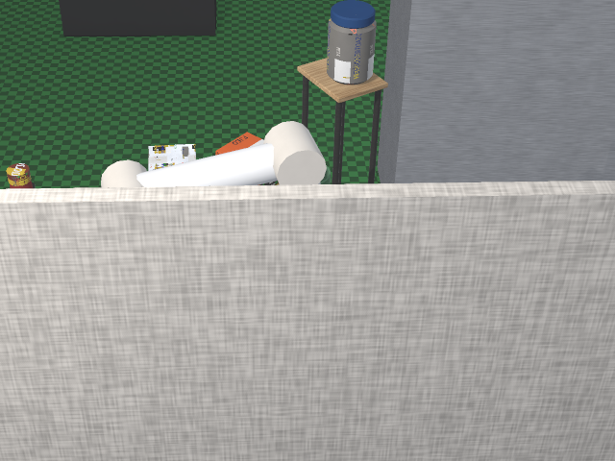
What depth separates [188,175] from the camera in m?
1.228

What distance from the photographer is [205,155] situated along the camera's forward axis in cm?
301.2

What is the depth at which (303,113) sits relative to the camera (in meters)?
1.436

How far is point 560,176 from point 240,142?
140.9cm

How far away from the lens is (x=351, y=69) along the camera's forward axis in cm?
133.6

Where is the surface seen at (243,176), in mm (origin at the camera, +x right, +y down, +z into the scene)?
(-79, -67, 1221)

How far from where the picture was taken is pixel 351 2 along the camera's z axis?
1.332m

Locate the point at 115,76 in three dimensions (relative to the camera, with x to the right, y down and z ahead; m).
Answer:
(-0.658, -0.530, 3.378)

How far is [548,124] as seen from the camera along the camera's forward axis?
8.315 ft

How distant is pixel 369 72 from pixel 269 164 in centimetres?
23.7

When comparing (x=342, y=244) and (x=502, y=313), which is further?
(x=502, y=313)

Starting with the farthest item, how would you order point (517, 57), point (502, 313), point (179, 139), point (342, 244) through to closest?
1. point (179, 139)
2. point (517, 57)
3. point (502, 313)
4. point (342, 244)

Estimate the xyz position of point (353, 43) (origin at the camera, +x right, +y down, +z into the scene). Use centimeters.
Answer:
(6.1, -24.9, 131.2)

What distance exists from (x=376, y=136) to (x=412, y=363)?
20.93 inches

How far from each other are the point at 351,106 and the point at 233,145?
1.840 metres

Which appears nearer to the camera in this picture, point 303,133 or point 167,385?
point 167,385

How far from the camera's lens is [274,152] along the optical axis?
1.211 m

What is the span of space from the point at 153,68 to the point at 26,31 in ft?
1.847

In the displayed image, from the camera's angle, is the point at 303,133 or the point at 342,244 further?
the point at 303,133

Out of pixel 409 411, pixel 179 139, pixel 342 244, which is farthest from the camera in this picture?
pixel 179 139

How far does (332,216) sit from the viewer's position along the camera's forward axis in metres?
0.841

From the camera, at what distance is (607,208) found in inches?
33.58

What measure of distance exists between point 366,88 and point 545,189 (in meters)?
0.544
